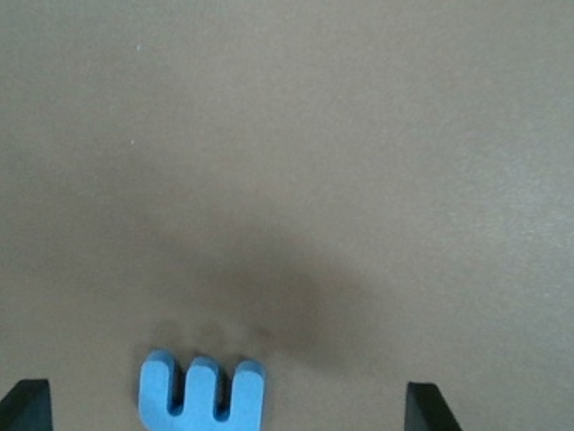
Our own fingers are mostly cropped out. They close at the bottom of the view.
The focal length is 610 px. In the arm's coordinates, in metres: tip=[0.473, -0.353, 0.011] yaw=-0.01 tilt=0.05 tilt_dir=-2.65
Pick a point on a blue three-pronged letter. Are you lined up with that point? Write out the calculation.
Blue three-pronged letter: pixel (203, 397)
Going straight down, the gripper lands at: (232, 400)
Error right in the picture ≈ -0.008 m
Error up in the picture ≈ 0.001 m
Picture right, in the arm's axes = (cos(yaw), sin(yaw)) = (cos(-0.01), sin(-0.01)) = (1.000, -0.010)
Picture up, in the arm's axes = (-sin(yaw), cos(yaw)) = (0.010, 1.000)
Move = error right × picture right + error up × picture up = -0.008 × (1.000, -0.010) + 0.001 × (0.010, 1.000) = (-0.008, 0.001) m
Target = tip + move = (0.473, -0.353) + (-0.008, 0.001) = (0.465, -0.352) m
Distance to move = √((-0.008)² + 0.001²) = 0.008 m
Lined up (within 0.02 m)? 0.008 < 0.02, so yes
